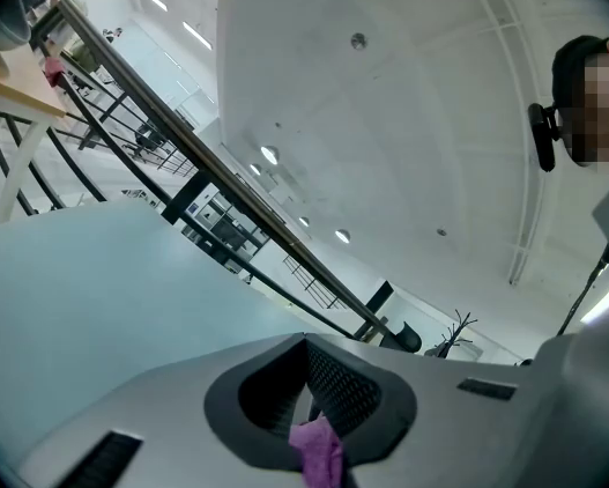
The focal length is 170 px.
Estimate how far the surface at (x=176, y=282) lies from the surface at (x=253, y=139) in the physical scene. (in cm) Round it. Answer: 553 centimetres
Please tell me the depth of the surface at (x=428, y=145) as seen from the camera. (in cm) Round it. Answer: 209 centimetres
What is the distance between the surface at (x=429, y=213) and the surface at (x=272, y=193), measured point to point (cm)? Round it. Answer: 498 centimetres
Depth check: which is nearer the camera, the surface at (x=429, y=213) or the surface at (x=176, y=282)? Answer: the surface at (x=176, y=282)
How far does the surface at (x=199, y=118) lie from the point of view of this shot (cm)? Round it. Answer: 350 centimetres
Depth to the surface at (x=272, y=193), please. (in cm) Round it. Answer: 616 centimetres
How much distance separates the camera from the surface at (x=253, y=139) (cm)? Round it. Answer: 466 centimetres
Estimate depth: the surface at (x=354, y=198). (in cm) Round it. Answer: 419 centimetres
